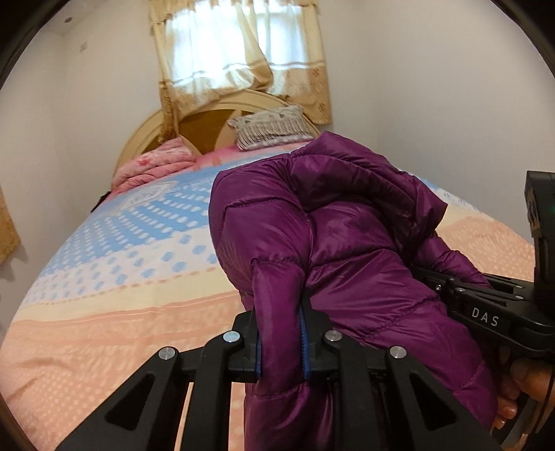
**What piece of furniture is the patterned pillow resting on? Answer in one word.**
bed

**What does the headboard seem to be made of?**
The headboard seems to be made of wood.

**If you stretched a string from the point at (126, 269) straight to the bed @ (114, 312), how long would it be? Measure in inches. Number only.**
5.2

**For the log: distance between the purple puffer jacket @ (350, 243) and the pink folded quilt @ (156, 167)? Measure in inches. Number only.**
53.1

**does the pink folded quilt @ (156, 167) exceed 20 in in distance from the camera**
yep

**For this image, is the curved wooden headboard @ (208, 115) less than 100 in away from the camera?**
yep

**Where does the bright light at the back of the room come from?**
daylight through the window

